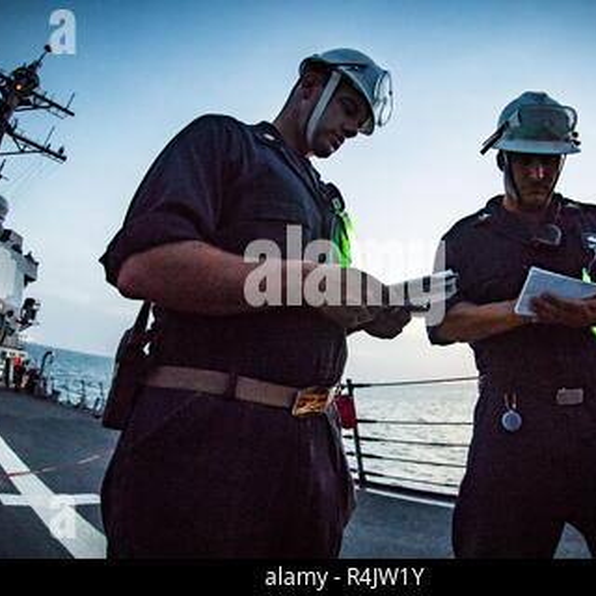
Q1. Which is farther from the spot the photo was taken from, the sailor in navy coveralls at (239, 352) or the white paper document at (552, 287)? Answer in a sentence.
A1. Given the sailor in navy coveralls at (239, 352) and the white paper document at (552, 287), the farther one from the lens is the white paper document.

